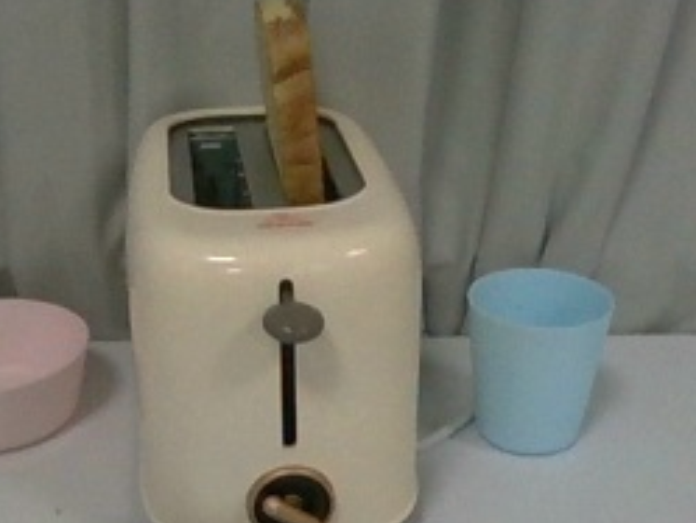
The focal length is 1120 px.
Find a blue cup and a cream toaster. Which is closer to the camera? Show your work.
Blue cup: at (535, 325), depth ≈ 57.2 cm
Cream toaster: at (275, 311), depth ≈ 45.4 cm
Comparison: 45.4 < 57.2
Closer: cream toaster
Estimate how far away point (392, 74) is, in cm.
60.5
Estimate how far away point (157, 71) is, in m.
0.605
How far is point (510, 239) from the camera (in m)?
0.675
